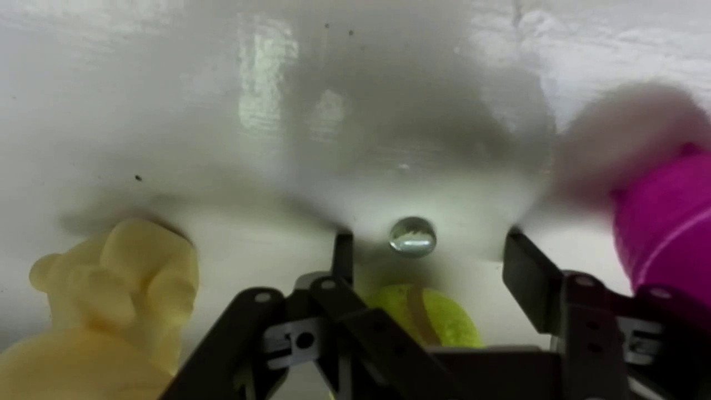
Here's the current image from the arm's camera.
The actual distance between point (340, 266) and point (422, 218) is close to 1.6in.
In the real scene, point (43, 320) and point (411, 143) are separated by 7.8in, point to point.
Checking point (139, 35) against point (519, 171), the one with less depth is point (139, 35).
